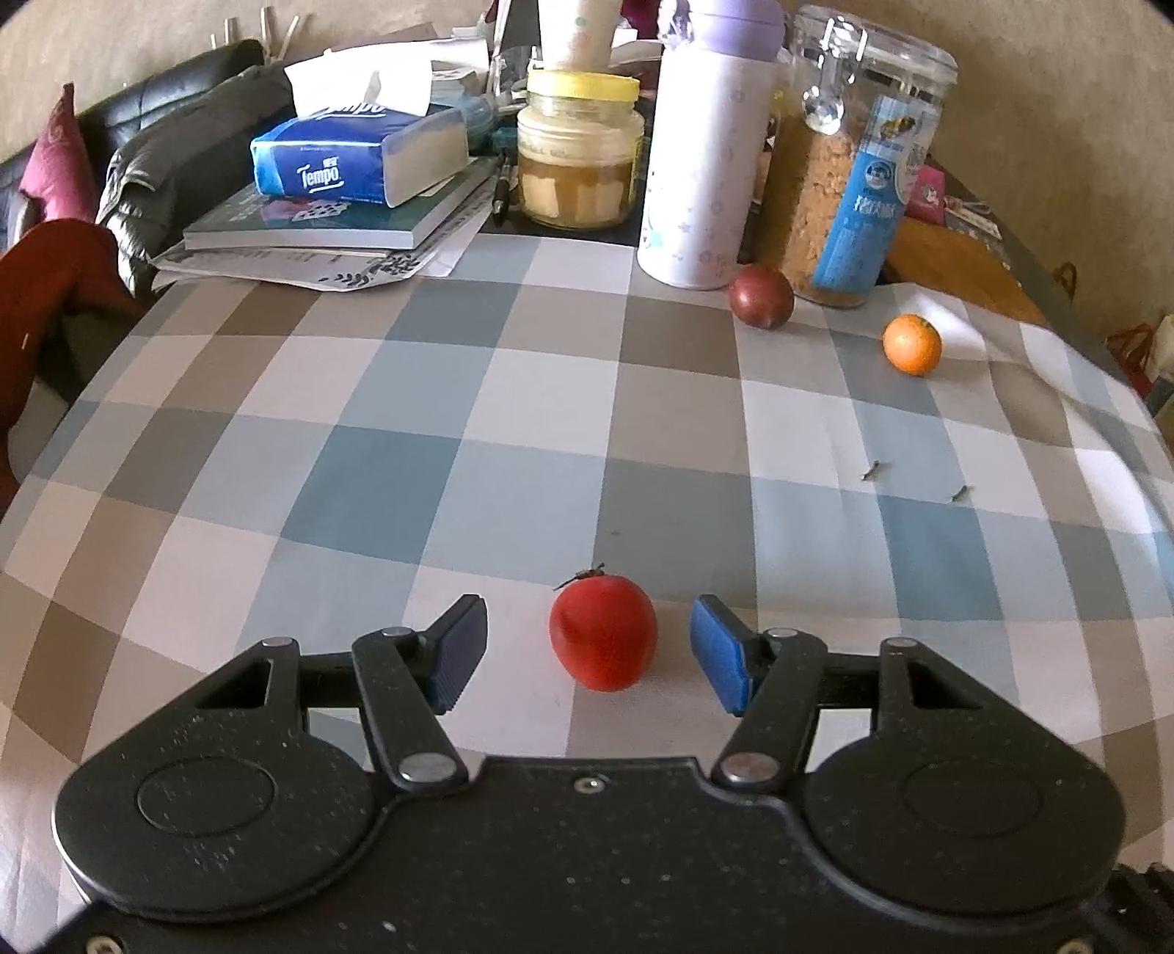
> How far off is the orange seen at 912,342 from the checked cloth seen at 513,411?
~23.6 centimeters
> how far apart the plum seen at 761,296 and the flask seen at 708,141
~9.4 centimeters
> Is the tomato seen at 603,633's width bigger than 1 centimeter? Reply YES or NO.
YES
